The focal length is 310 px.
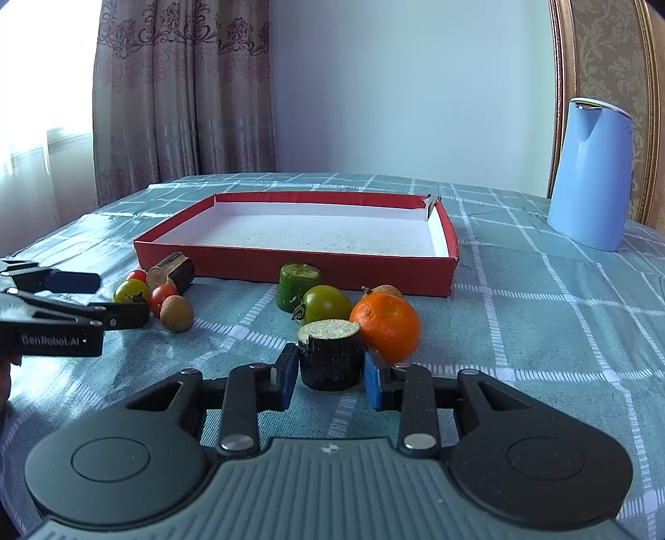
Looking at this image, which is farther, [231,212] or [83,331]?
[231,212]

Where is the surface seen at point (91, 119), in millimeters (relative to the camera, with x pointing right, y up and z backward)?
(-728, 487, -654)

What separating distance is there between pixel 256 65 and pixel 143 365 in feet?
4.83

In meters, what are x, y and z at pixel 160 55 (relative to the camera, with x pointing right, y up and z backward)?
(-0.573, 0.758, -0.743)

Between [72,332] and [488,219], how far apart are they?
19.55 inches

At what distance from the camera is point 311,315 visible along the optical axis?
0.19 m

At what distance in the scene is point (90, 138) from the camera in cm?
69.2

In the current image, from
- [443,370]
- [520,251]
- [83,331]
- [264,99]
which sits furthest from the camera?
[264,99]

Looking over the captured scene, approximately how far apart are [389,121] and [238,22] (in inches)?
32.19

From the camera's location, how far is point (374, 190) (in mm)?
541

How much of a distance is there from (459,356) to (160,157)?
1.12 metres

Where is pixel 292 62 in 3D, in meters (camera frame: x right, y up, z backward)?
(-0.160, 0.974, -1.157)

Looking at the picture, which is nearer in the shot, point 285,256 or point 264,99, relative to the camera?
point 285,256

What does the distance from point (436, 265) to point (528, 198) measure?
1.758 ft

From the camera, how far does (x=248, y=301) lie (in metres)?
0.24

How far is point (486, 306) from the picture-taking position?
228mm

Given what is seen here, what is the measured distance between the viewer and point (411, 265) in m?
0.23

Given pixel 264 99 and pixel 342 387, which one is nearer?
pixel 342 387

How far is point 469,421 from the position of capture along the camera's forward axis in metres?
0.07

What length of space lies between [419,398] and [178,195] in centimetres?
64.4

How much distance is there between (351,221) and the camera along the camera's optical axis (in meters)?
0.39

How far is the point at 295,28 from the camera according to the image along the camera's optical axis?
3.491 feet

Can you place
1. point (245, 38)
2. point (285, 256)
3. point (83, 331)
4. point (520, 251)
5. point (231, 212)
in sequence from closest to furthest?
point (83, 331) → point (285, 256) → point (520, 251) → point (231, 212) → point (245, 38)
